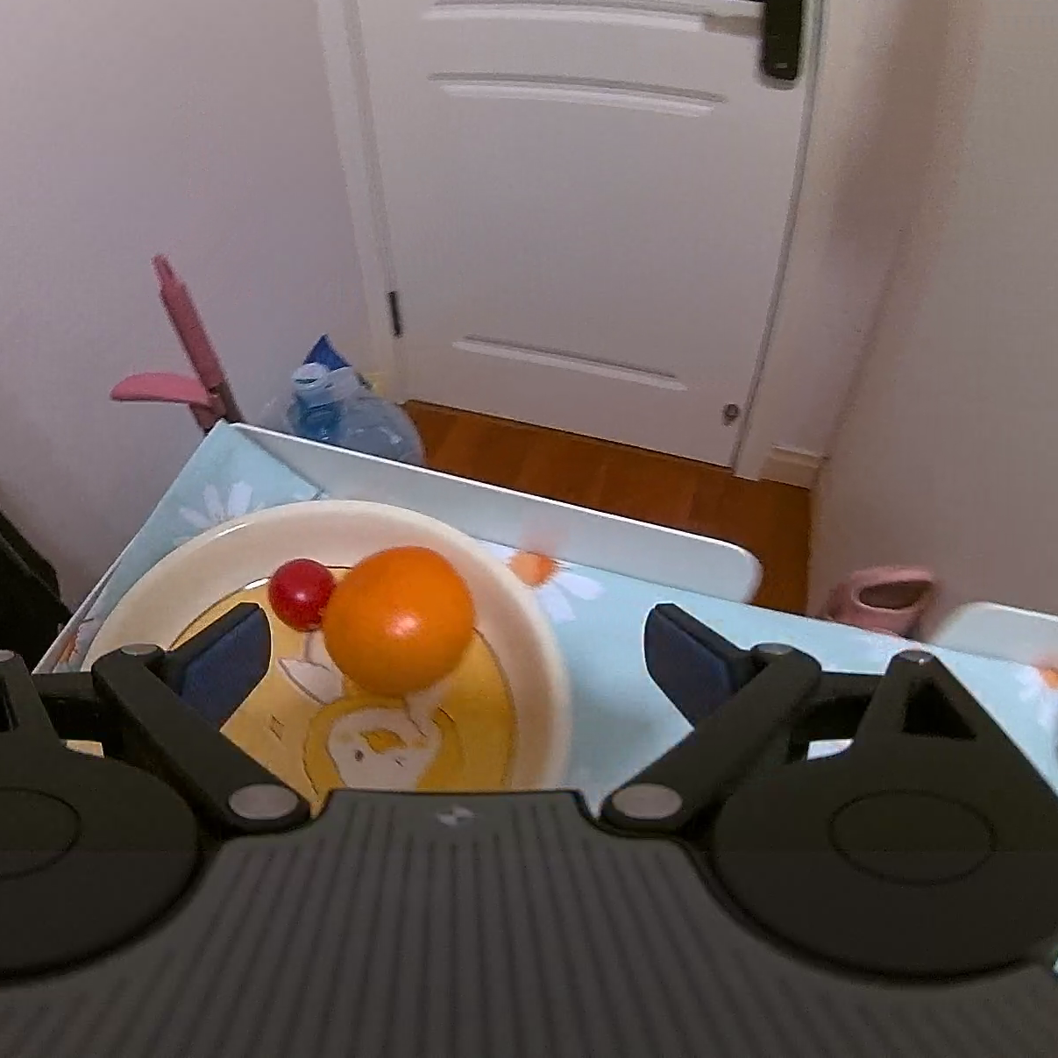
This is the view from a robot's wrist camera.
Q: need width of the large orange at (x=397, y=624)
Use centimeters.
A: 5.8 centimeters.
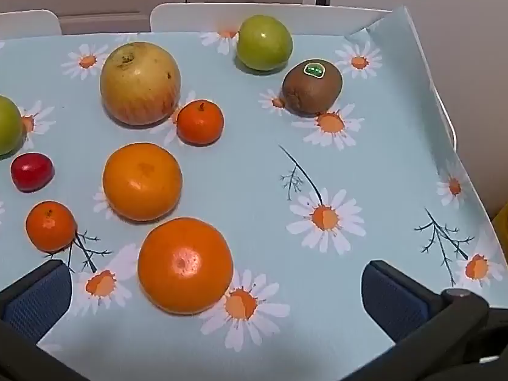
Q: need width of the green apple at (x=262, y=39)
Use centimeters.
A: 5.3 centimeters.
